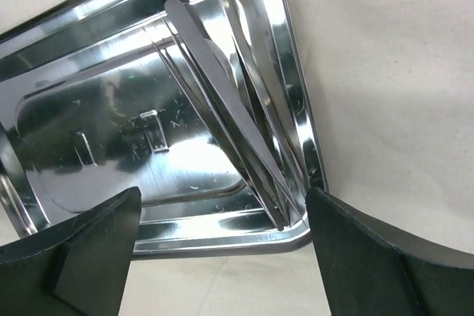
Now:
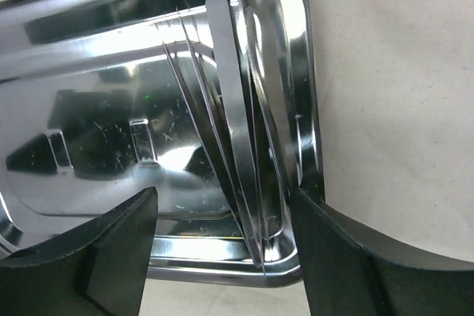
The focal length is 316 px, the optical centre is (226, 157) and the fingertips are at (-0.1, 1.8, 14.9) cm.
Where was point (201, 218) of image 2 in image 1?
[215, 196]
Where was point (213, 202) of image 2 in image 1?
[224, 179]
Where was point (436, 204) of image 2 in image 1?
[410, 170]
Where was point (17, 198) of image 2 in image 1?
[52, 199]
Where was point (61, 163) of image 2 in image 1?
[86, 162]
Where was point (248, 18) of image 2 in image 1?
[229, 6]
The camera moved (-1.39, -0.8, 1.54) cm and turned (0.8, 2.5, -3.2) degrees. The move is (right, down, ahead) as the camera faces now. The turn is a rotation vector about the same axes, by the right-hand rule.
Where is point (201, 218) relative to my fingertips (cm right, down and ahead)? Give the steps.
Match in image 1: (215, 196)
Lens distortion: small
Corrected for the turn = (215, 196) rotated by (-0.8, -2.5, 3.2) degrees = (199, 200)
Parallax in y = 200 - 218 = -18 px
Pixels from centre = 200 - 157 = 43 px
Depth = (focal length · move down - pixels from centre · move ahead) / parallax = (316 · (-0.8) - 43 · 1.54) / (-18) = (-252.8 - 66.22) / (-18) = -319.02 / (-18) = 17.7 cm
Right of the camera = (x - centre x) · depth / focal length = (201 - 226) · 17.7 / 316 = -1.4 cm
Down from the camera = (y - centre y) · depth / focal length = (218 - 157) · 17.7 / 316 = 3.4 cm
From the fingertips = (right, down, depth) - fingertips = (-1.4, 3.4, 17.7) - (-0.1, 1.8, 14.9) = (-1.3, 1.6, 2.8) cm
Between the fingers? no
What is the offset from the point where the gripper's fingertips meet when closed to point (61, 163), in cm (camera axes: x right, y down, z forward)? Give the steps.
Match in image 1: (86, 162)
Lens distortion: small
Corrected for the turn = (86, 162) rotated by (-0.8, -2.5, 3.2) degrees = (69, 158)
Parallax in x = 69 - 61 = 8 px, too small to triangulate
Depth ≈ 19.5 cm
Right of the camera = (x - centre x) · depth / focal length = (61 - 226) · 19.5 / 316 = -10.2 cm
Down from the camera = (y - centre y) · depth / focal length = (163 - 157) · 19.5 / 316 = 0.4 cm
From the fingertips = (right, down, depth) - fingertips = (-10.2, 0.4, 19.5) - (-0.1, 1.8, 14.9) = (-10.1, -1.4, 4.6) cm
Between the fingers? no
